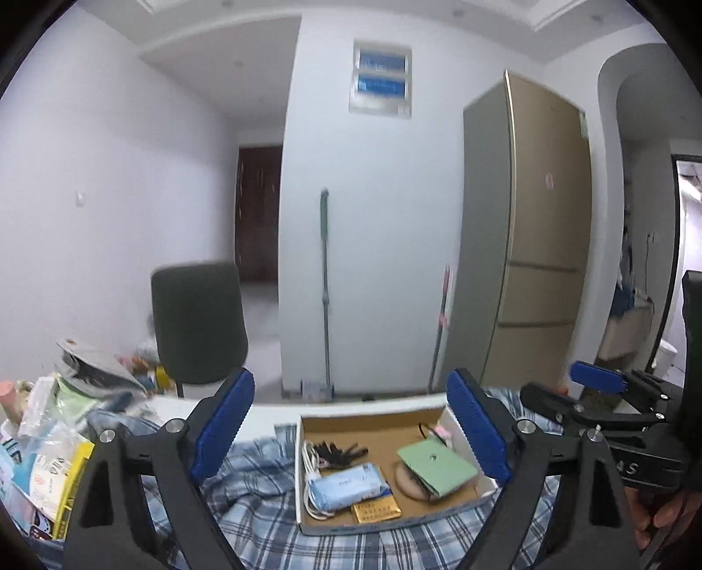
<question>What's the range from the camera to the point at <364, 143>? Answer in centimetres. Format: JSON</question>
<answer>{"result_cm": 119.9}</answer>
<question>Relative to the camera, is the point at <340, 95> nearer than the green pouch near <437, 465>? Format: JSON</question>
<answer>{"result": false}</answer>
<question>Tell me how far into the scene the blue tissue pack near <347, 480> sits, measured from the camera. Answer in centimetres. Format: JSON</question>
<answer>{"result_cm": 25.6}</answer>
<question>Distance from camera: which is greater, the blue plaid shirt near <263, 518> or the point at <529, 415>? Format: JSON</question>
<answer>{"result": "point at <529, 415>"}</answer>
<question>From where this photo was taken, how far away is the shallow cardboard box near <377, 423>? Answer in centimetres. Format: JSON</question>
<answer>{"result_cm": 39.2}</answer>
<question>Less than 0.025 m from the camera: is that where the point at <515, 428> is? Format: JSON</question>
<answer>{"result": false}</answer>
